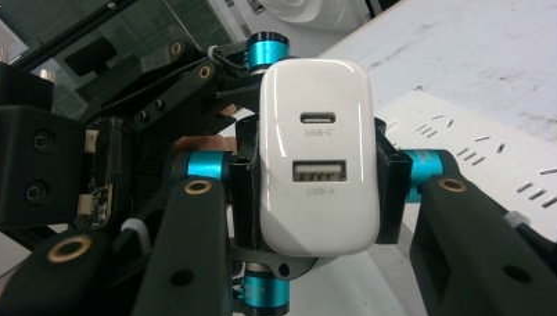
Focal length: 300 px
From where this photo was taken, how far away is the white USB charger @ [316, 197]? Roughly 3.2 in.
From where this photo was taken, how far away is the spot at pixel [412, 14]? Roughly 19.7 in.
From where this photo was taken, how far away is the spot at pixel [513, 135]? Roughly 6.6 in.
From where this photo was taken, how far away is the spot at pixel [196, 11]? Roughly 63.6 in.
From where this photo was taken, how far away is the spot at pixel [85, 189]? Roughly 5.1 in.
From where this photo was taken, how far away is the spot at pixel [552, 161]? Roughly 5.7 in.
